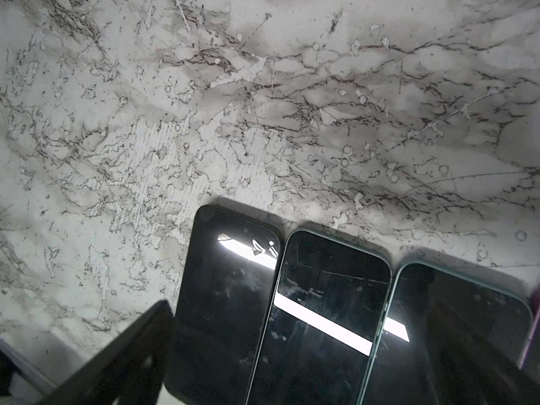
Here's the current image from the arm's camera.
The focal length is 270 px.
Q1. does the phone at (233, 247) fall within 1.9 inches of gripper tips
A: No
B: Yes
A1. A

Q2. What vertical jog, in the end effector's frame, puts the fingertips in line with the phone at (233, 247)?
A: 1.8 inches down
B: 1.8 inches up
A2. A

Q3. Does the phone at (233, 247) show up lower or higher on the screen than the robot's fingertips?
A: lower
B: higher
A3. B

